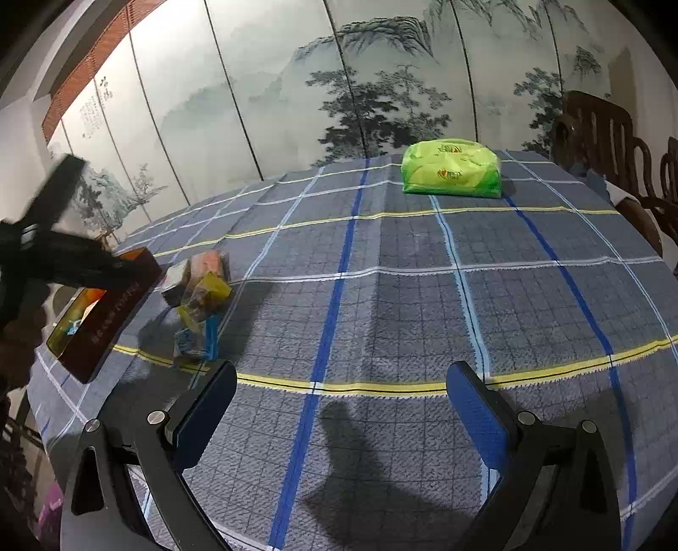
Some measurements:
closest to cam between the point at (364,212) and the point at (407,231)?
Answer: the point at (407,231)
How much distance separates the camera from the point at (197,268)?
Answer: 27.4 cm
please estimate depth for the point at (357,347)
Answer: 17.2 cm
